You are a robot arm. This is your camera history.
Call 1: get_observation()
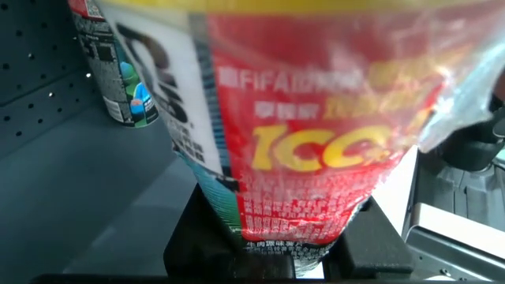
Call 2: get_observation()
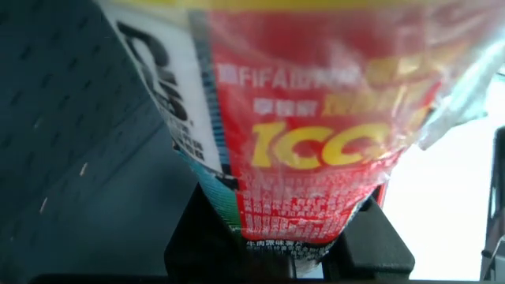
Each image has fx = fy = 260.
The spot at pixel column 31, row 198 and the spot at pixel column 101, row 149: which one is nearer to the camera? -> spot at pixel column 31, row 198
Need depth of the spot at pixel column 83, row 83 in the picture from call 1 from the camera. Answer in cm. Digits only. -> 32.5
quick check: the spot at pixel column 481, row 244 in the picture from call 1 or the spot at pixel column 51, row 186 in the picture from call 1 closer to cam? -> spot at pixel column 51, row 186 in the picture from call 1
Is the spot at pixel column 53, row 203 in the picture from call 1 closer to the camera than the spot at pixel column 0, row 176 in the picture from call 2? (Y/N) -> N.
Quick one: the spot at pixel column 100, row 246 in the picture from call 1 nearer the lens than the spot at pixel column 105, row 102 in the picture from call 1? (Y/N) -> Y.
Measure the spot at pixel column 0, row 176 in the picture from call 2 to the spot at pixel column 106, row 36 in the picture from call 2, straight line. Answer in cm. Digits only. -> 14.7
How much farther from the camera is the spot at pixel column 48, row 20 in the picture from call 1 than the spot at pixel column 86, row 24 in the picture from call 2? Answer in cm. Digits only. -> 4.2
